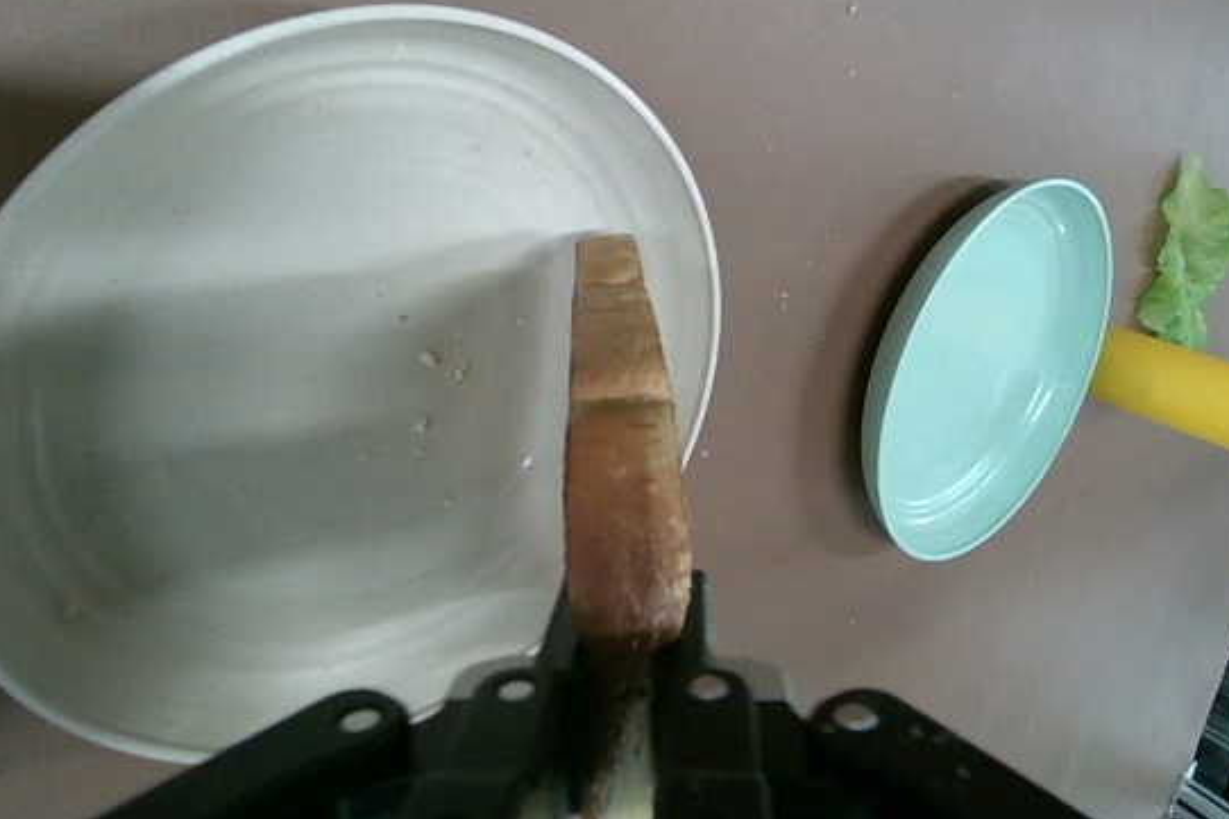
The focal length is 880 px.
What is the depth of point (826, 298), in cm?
37.0
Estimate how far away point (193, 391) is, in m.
0.206
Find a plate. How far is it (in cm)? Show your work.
Location: (989, 345)
Opposite edges: (904, 550), (1062, 181)
Span in the image = √((1062 - 904)² + (550 - 181)²) = 401 px
Real span ≈ 19.8 cm
Depth = focal length · real span / span in the image = 880 · 19.8 / 401 = 43.5 cm
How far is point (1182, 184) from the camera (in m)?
0.588
